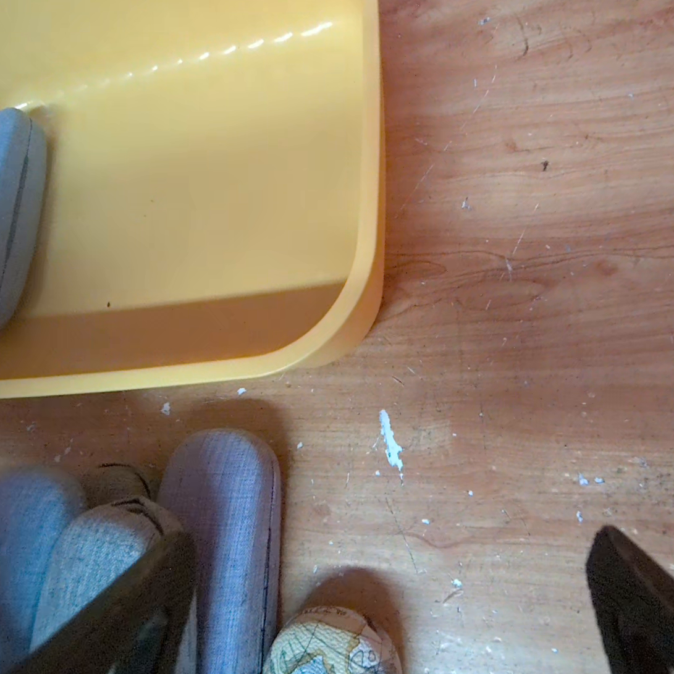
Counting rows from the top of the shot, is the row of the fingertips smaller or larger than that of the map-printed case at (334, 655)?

The row number is smaller for the fingertips.

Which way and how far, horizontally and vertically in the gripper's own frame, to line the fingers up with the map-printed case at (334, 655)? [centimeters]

Shift 2.6 cm left and 10.3 cm down.

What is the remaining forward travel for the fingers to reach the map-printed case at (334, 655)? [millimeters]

The map-printed case at (334, 655) is 31 mm ahead.

